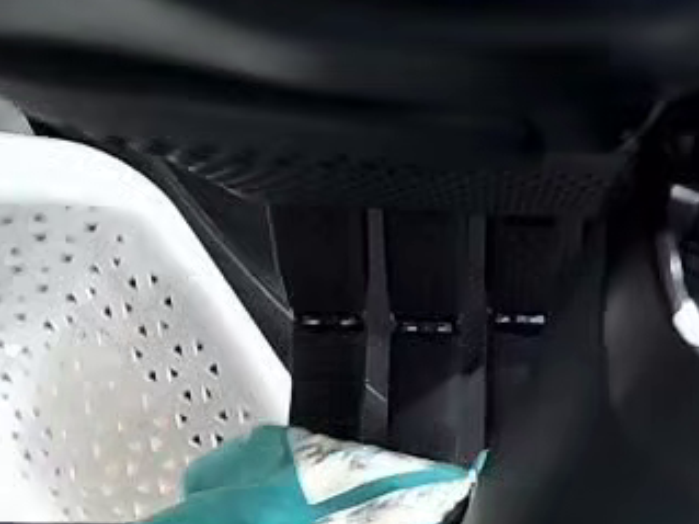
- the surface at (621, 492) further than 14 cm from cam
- no
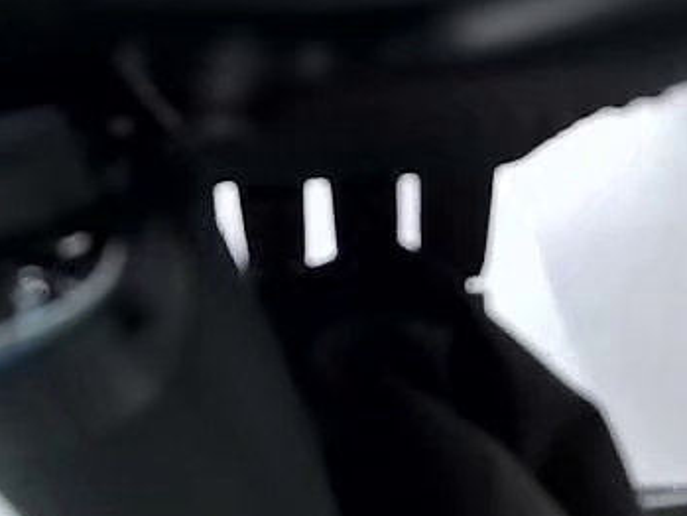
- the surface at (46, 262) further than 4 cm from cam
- yes
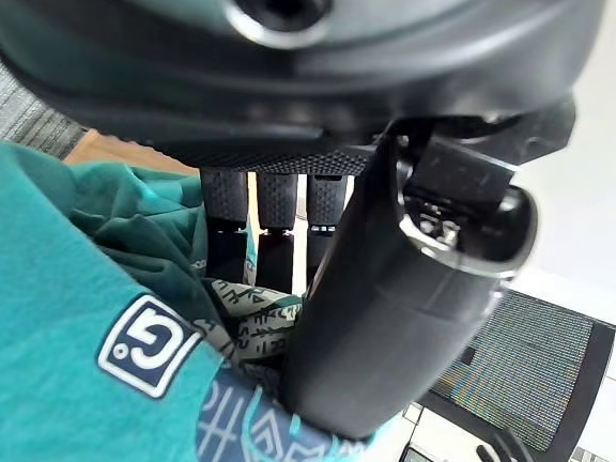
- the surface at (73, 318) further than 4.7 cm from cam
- yes
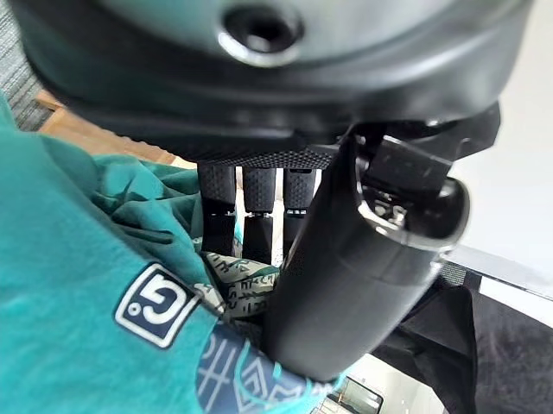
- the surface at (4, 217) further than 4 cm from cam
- yes
